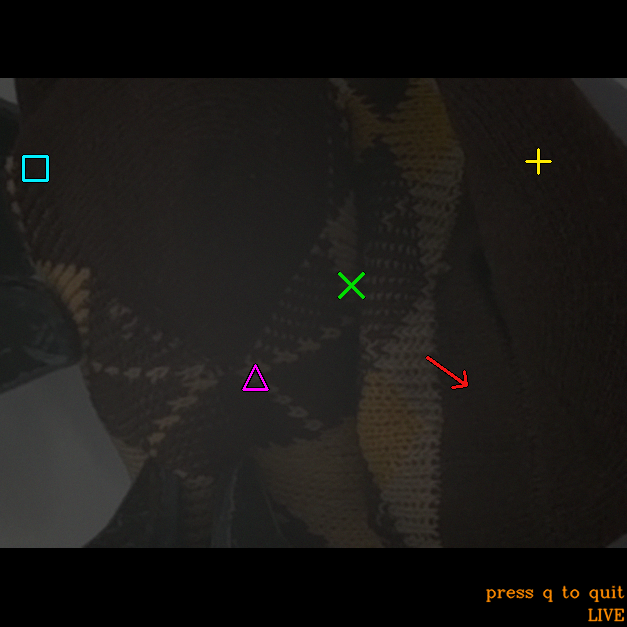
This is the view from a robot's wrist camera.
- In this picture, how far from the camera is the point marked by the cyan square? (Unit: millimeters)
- 124 millimeters
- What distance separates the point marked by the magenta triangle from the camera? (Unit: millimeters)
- 124 millimeters
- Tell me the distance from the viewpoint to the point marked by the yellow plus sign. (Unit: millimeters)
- 109 millimeters
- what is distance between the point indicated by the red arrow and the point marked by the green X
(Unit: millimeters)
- 22 millimeters
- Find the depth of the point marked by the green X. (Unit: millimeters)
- 127 millimeters
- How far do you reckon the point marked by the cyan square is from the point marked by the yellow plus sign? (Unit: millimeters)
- 70 millimeters
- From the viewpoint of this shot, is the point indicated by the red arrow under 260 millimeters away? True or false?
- true
